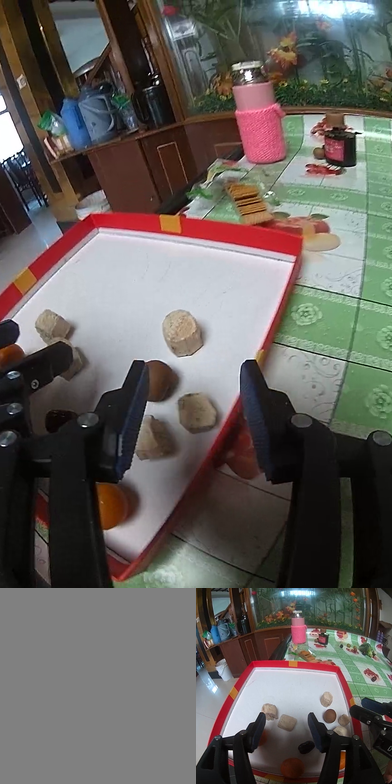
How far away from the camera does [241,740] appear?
0.188 feet

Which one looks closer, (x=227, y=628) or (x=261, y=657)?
(x=227, y=628)

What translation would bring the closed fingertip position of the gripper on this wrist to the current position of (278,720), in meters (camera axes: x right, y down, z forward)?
(-0.017, 0.022, 0.030)

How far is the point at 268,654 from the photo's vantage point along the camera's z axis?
1.38 m

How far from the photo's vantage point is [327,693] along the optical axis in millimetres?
176

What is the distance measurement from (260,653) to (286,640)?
100.4 cm

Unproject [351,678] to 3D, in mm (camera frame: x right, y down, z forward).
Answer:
(184, -24, 256)

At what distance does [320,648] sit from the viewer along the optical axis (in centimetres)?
41.8

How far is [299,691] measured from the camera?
0.21m

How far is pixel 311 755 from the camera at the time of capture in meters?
0.11

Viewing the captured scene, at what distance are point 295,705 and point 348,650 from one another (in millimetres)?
447

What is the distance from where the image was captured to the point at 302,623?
0.39 m

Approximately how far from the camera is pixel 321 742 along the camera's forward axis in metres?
0.07

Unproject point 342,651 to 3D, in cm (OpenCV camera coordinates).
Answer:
(24.8, -17.4, 40.4)

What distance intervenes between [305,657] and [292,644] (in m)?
0.08

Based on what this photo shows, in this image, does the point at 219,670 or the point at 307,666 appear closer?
the point at 307,666

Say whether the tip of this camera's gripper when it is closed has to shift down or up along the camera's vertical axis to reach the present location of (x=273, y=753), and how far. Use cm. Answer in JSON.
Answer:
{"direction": "down", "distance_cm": 6.6}

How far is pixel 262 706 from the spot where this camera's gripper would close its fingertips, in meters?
0.07

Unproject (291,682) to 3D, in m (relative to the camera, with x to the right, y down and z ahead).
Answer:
(-0.007, -0.008, 0.229)

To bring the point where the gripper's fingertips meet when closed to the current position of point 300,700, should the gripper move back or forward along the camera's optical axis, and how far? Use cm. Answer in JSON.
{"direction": "forward", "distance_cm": 6.4}

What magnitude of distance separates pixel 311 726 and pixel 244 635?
1.39 meters

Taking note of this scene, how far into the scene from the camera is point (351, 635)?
50.3 centimetres

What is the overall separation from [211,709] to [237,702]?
4.685 feet

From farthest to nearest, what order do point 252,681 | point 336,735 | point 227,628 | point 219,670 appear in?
point 219,670 > point 227,628 > point 252,681 > point 336,735

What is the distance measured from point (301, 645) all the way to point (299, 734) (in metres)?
0.43

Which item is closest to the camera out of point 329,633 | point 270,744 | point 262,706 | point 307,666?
point 270,744

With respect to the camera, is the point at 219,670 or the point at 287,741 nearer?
the point at 287,741
